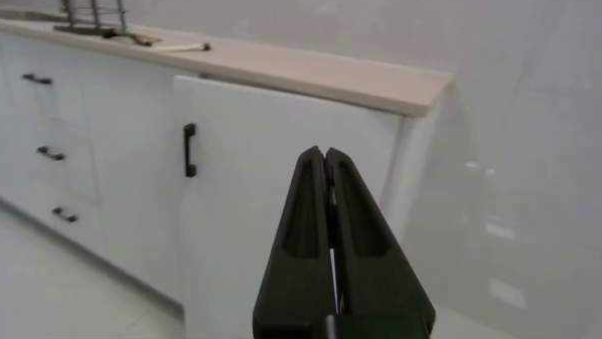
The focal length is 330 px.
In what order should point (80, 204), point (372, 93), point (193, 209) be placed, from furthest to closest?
point (80, 204), point (193, 209), point (372, 93)

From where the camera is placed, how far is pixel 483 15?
0.89 metres

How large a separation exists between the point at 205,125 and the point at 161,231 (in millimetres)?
344

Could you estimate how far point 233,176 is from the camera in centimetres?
64.4

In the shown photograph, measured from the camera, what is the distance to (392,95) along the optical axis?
482 millimetres

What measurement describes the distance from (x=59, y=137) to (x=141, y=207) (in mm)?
371

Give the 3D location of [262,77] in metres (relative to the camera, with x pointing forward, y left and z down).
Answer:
(0.548, 0.065, -0.152)

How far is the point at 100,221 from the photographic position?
97.3 centimetres

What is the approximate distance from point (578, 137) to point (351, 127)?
0.76 m

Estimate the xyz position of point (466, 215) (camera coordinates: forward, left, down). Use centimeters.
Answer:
(107.3, -54.3, 15.3)

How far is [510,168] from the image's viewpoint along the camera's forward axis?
967mm

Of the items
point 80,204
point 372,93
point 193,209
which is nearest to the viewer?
point 372,93

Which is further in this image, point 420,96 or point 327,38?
point 327,38

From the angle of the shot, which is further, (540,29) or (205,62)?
(540,29)

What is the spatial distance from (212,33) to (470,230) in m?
1.24

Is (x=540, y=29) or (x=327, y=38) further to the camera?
(x=327, y=38)

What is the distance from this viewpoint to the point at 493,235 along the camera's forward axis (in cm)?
104.9

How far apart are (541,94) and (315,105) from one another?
0.73 m

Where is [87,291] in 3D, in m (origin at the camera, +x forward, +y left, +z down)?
(1.036, 0.676, 0.386)

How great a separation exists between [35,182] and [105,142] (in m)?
0.52

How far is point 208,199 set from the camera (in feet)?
2.29

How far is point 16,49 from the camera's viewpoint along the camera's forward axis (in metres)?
0.94

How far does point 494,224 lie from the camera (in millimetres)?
1037
